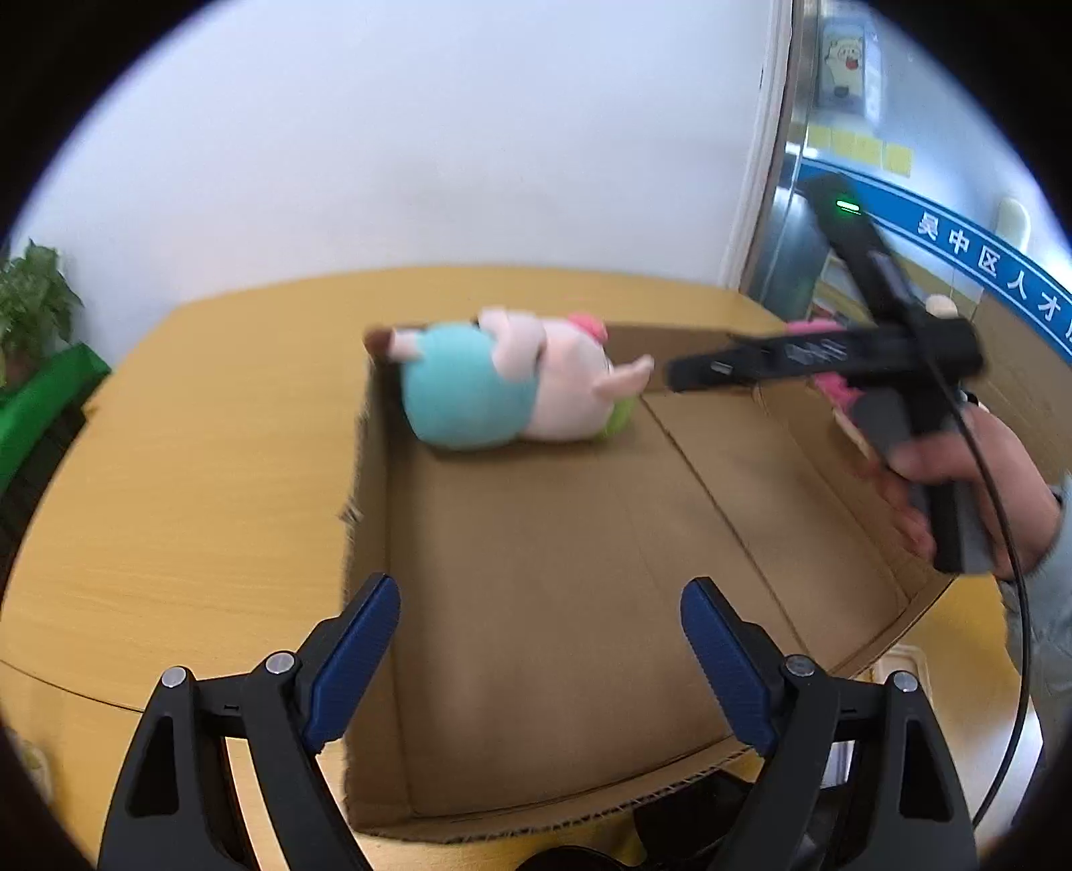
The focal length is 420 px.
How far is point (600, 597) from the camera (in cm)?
24.5
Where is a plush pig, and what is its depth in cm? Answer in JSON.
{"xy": [508, 376], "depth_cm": 26.6}
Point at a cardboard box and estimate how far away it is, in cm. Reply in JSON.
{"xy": [537, 691], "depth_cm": 19.7}
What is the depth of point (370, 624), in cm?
9.3
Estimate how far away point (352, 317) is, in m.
0.53
